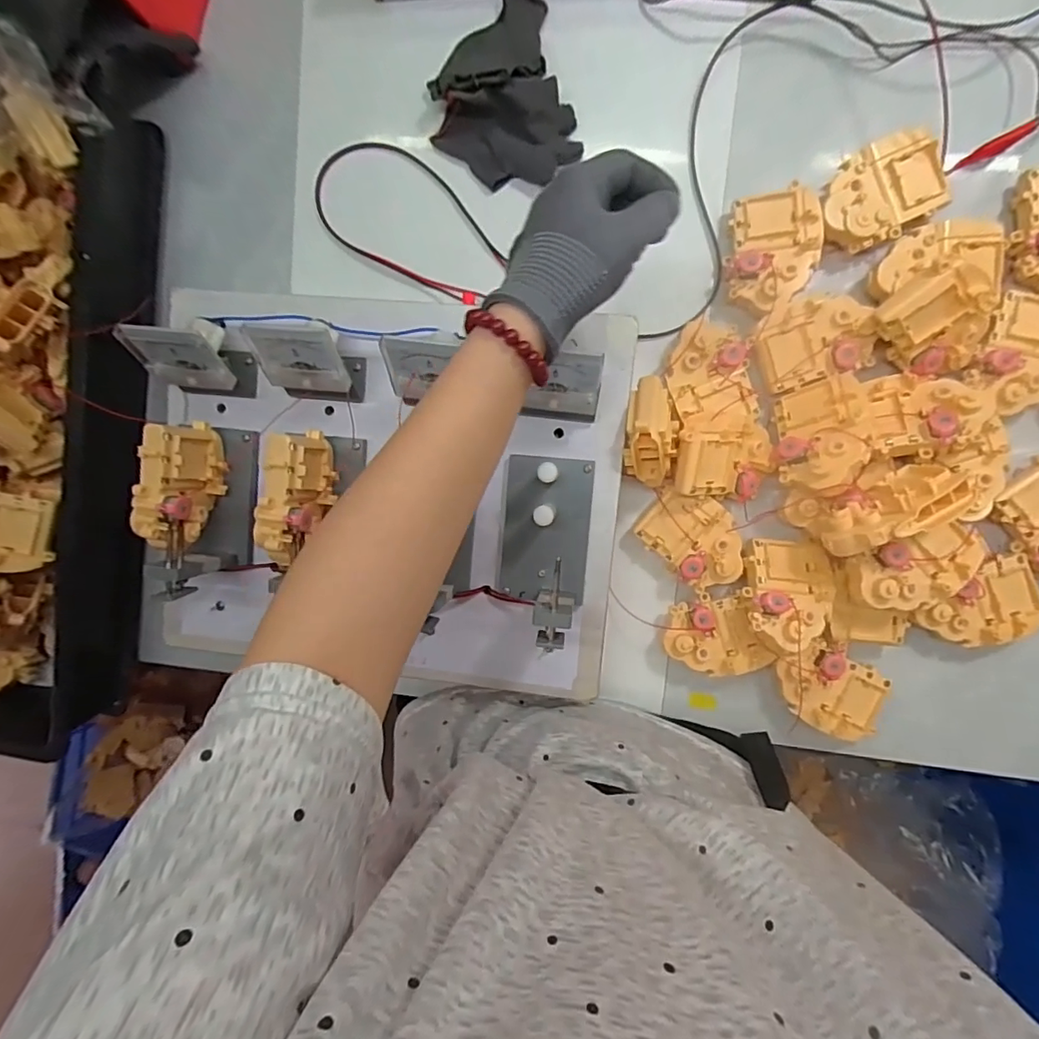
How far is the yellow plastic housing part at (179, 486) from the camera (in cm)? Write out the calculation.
Endpoints: (184, 425), (184, 548)
Real span ≈ 9.8 cm
Apparent span = 548 − 425 = 123 px
Focal length ≈ 540 px
Distance = focal length × real span / apparent span = 540 × 9.8 / 123 = 43.0 cm
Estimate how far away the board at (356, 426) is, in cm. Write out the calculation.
Endpoints: (148, 387), (633, 387)
Real span ≈ 39.4 cm
Apparent span = 633 − 148 = 485 px
Distance = focal length × real span / apparent span = 540 × 39.4 / 485 = 43.9 cm
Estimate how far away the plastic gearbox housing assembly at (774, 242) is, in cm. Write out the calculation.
Endpoints: (771, 193), (771, 312)
Real span ≈ 10.1 cm
Apparent span = 312 − 193 = 119 px
Distance = focal length × real span / apparent span = 540 × 10.1 / 119 = 45.8 cm
